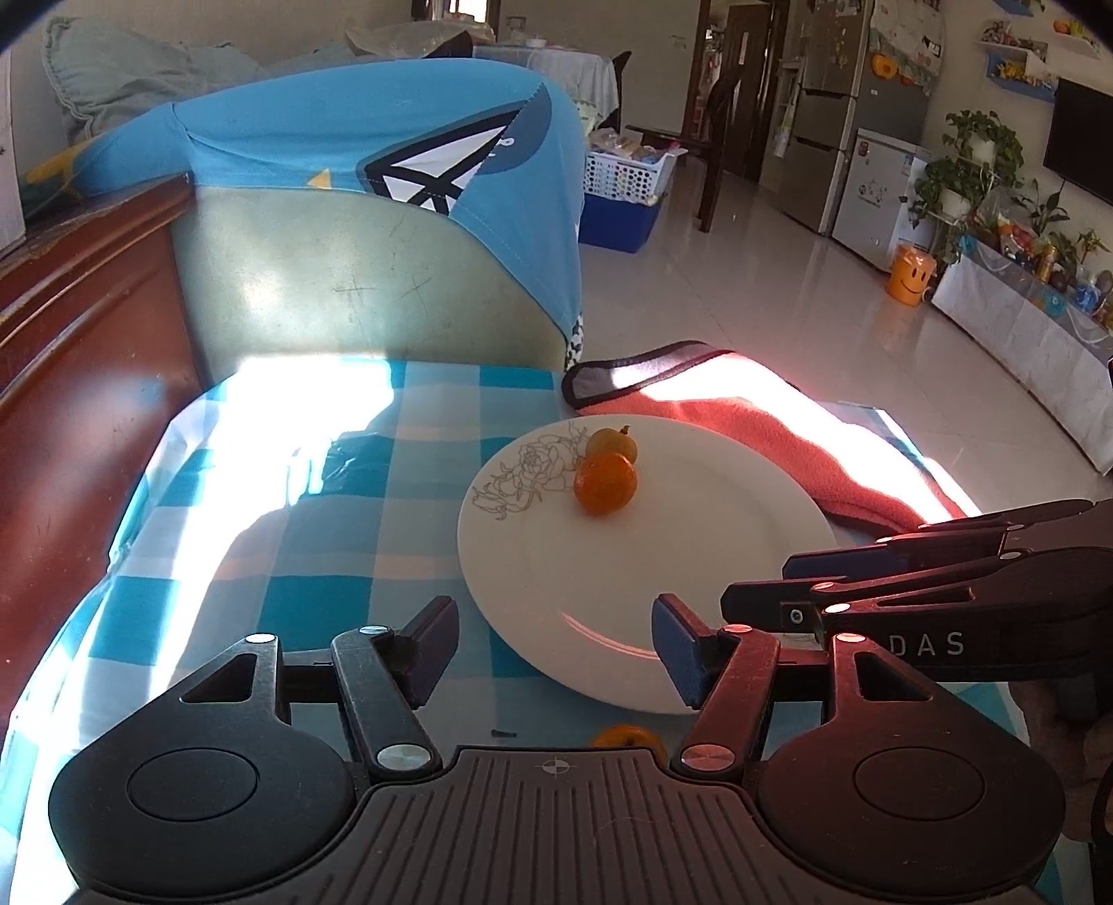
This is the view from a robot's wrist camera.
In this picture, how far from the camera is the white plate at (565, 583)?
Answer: 243 mm
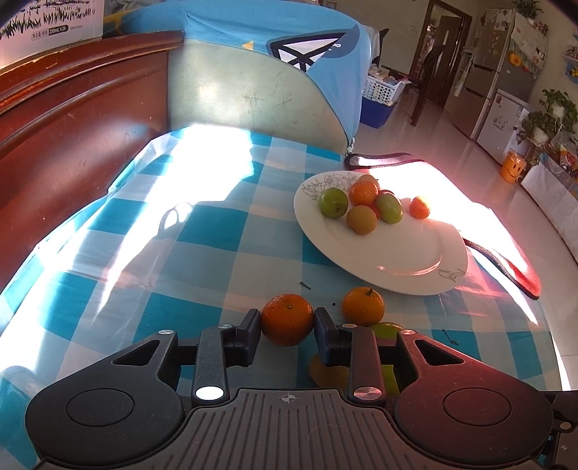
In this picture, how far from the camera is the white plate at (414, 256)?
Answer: 253 mm
